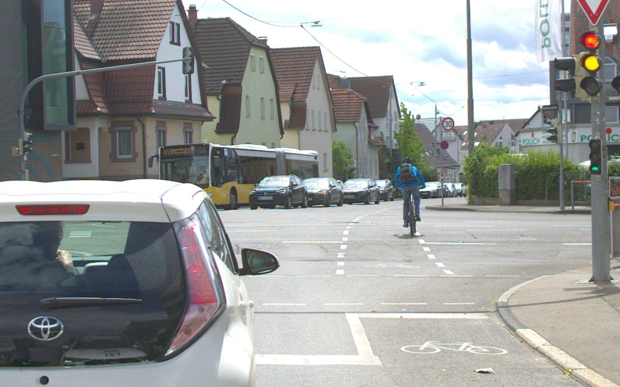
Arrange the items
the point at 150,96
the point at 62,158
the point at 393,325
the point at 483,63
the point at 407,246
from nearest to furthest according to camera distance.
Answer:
the point at 393,325
the point at 407,246
the point at 62,158
the point at 483,63
the point at 150,96

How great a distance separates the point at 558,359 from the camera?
401 inches

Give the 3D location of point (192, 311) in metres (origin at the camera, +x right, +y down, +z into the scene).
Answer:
(-0.46, 0.46, 4.91)

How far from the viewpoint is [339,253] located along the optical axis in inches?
920

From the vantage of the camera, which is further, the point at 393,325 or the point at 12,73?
the point at 12,73

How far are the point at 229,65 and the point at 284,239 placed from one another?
167 feet

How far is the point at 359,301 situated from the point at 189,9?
173 feet

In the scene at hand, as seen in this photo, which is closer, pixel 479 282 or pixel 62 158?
pixel 479 282

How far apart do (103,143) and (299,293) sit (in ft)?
153

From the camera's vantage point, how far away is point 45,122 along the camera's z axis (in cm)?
5165

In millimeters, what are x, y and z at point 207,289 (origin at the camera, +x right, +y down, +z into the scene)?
(-418, 390, 5163)

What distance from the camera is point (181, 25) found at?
2554 inches

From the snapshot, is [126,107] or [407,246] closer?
[407,246]

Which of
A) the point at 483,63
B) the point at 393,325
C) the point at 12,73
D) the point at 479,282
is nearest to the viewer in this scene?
the point at 393,325

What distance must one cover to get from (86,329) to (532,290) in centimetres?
1148

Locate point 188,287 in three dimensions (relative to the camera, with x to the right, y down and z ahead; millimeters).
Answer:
(-480, 371, 4995)

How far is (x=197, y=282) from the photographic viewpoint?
16.6ft

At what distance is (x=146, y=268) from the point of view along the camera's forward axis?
16.2 feet

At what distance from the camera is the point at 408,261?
70.6 feet

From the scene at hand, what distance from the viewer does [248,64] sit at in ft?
251

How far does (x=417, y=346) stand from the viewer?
1110 centimetres

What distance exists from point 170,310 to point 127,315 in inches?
7.0

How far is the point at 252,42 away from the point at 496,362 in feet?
224
